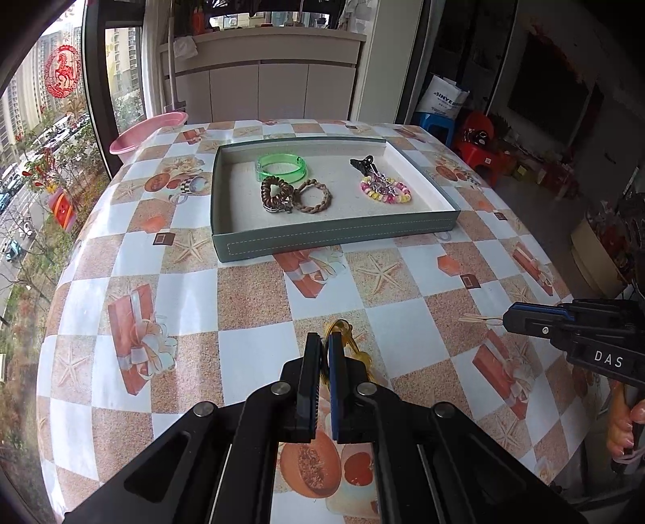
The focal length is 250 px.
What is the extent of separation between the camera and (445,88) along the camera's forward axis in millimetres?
1140

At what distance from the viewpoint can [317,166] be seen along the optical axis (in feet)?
1.155

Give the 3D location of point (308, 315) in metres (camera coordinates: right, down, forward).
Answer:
(-0.014, 0.033, 0.206)

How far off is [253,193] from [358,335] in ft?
0.715

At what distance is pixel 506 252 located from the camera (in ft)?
0.974

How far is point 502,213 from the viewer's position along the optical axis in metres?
0.358

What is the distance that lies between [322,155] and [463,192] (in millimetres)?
258

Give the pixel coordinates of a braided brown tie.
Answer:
[313,196]

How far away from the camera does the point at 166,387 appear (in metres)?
0.149

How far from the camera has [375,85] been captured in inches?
44.18

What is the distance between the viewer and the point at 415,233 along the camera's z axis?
0.283 m

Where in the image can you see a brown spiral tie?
(275, 192)

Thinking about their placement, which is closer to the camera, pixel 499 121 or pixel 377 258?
pixel 377 258

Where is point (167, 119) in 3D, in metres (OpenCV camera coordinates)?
(-0.771, -0.765, 0.851)

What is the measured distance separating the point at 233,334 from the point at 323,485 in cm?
13.5

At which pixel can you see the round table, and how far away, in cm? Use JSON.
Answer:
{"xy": [258, 290], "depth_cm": 21.6}

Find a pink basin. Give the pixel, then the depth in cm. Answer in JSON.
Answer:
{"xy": [149, 129], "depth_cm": 82.8}

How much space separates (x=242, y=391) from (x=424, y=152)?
535 mm

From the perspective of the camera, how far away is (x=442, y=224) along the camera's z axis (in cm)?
28.4

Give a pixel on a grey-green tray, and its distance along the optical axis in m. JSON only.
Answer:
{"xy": [335, 238], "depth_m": 0.249}

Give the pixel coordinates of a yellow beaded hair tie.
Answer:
(350, 343)

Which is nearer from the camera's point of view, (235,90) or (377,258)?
(377,258)
